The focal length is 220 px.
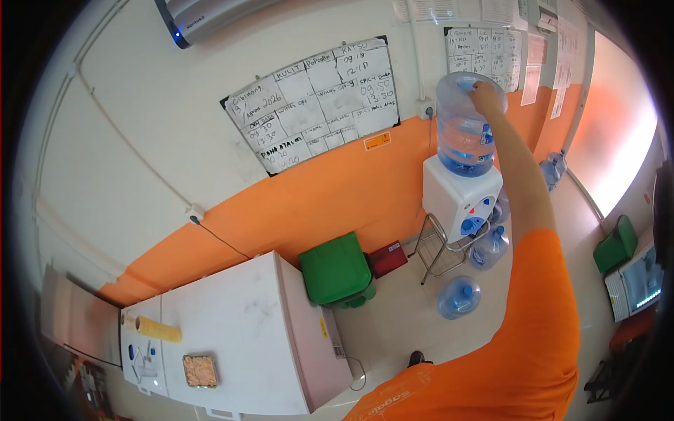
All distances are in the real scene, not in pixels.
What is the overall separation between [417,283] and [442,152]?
3.517 feet

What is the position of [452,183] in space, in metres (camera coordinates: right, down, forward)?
(0.463, -0.126, 0.800)

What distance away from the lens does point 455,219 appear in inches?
34.67

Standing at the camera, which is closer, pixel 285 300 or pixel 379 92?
pixel 379 92

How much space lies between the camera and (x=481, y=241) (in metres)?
1.23

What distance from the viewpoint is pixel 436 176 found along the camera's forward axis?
87.7cm

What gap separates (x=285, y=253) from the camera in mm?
1250

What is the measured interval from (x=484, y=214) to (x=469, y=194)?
276 mm

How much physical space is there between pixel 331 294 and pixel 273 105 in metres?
1.04

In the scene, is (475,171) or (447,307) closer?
(475,171)

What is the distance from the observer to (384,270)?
1.63 metres

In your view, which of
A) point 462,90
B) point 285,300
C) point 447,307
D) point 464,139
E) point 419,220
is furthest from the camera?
point 419,220

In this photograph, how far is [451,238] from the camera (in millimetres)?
1024

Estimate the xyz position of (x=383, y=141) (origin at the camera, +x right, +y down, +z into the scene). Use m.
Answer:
(0.187, -0.319, 0.899)

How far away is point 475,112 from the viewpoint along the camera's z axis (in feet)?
1.81

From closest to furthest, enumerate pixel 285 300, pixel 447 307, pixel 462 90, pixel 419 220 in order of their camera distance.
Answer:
pixel 462 90 < pixel 285 300 < pixel 447 307 < pixel 419 220

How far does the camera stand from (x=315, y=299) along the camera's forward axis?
1.25 m

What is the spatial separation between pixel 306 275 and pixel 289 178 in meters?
0.67

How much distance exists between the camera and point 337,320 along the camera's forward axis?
153.3cm

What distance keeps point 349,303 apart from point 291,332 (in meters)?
0.75

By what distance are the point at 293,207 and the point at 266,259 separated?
11.80 inches

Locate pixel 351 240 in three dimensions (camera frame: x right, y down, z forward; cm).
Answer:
(7.0, 16.6, 133.2)

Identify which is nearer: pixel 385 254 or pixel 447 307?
pixel 447 307
